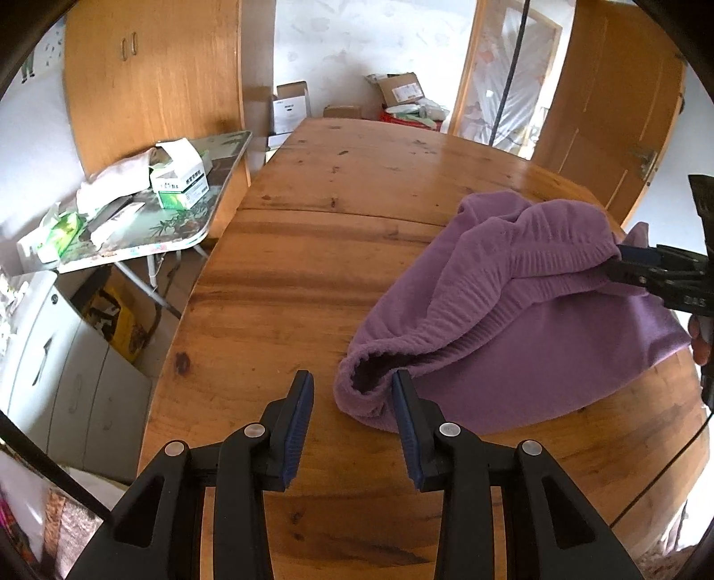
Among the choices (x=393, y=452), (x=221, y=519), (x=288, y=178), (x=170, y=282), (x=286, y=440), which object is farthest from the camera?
(x=170, y=282)

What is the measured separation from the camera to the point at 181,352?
0.517 feet

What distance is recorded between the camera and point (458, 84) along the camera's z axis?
40.01 inches

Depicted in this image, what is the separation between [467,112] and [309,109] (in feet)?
3.380

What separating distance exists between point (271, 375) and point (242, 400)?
0.024m

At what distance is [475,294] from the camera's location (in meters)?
0.153

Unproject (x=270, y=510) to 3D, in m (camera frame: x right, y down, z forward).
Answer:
(-0.044, 0.106, 0.110)

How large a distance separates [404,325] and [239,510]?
0.127 m

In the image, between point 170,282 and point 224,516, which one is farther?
point 170,282

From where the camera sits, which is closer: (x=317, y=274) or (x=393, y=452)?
(x=393, y=452)

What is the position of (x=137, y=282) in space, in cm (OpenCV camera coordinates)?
(-62.7, -7.0, 60.9)

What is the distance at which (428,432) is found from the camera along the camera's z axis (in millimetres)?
75

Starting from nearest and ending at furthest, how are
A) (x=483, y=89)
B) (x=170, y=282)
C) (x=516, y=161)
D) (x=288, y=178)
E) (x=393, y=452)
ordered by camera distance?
1. (x=393, y=452)
2. (x=288, y=178)
3. (x=516, y=161)
4. (x=170, y=282)
5. (x=483, y=89)

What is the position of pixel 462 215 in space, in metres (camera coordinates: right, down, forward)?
(0.086, -0.073, 0.199)

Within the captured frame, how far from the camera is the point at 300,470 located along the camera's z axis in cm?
12.6

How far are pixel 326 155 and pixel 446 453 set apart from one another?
37.9cm

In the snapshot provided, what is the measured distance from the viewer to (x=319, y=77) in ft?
3.308

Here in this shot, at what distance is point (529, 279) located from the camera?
0.176m

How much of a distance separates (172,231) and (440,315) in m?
0.485

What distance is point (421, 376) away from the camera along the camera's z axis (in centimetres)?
15.3

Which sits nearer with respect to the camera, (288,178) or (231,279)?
(231,279)

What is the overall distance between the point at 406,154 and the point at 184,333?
1.252 ft

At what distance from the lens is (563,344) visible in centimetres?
16.6
